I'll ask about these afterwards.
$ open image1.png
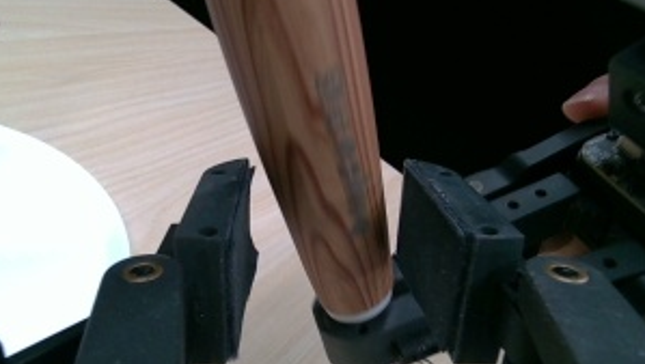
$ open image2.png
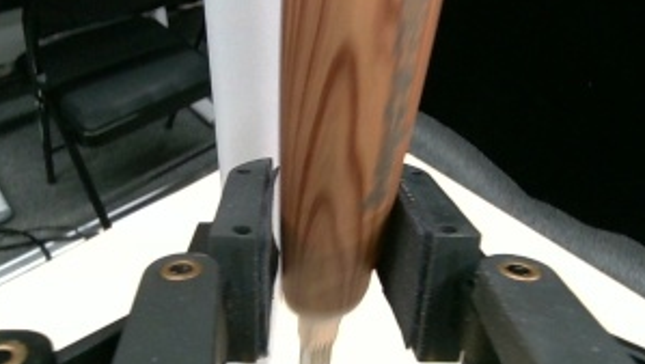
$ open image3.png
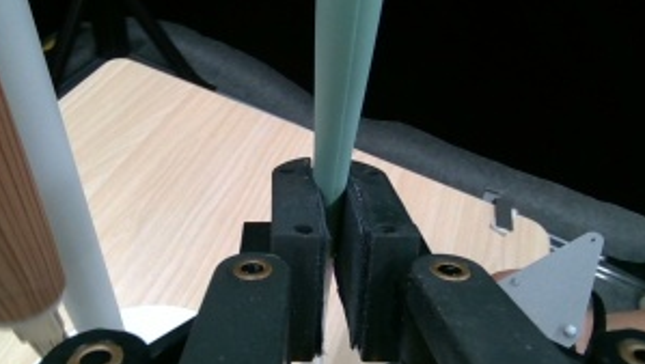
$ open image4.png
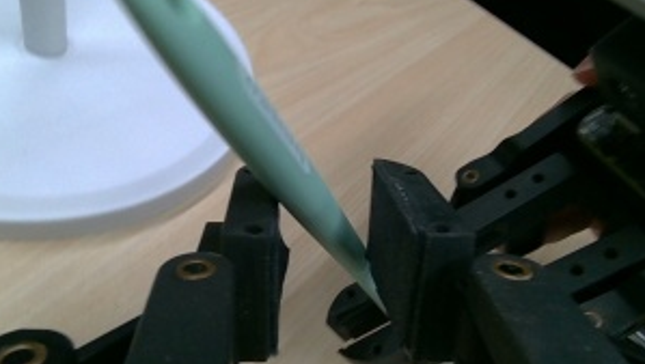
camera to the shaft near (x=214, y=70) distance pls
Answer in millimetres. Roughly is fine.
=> 75
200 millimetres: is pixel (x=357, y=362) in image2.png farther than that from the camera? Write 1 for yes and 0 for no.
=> 1
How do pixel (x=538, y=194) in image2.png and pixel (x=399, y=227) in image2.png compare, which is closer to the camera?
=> pixel (x=399, y=227) in image2.png
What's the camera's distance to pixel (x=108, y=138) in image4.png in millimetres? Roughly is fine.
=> 202
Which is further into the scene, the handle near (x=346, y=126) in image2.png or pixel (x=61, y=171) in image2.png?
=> pixel (x=61, y=171) in image2.png
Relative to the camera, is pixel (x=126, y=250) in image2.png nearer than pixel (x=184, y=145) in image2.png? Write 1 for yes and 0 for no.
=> 1
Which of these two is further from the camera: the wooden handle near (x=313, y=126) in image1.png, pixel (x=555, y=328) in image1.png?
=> wooden handle near (x=313, y=126) in image1.png
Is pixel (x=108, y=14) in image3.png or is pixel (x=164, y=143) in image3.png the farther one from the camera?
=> pixel (x=108, y=14) in image3.png
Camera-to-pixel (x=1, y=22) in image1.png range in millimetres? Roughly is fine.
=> 385
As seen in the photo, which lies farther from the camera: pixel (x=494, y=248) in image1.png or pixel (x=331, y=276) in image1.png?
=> pixel (x=331, y=276) in image1.png
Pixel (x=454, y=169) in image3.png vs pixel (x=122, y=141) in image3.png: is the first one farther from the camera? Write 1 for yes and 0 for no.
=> 1
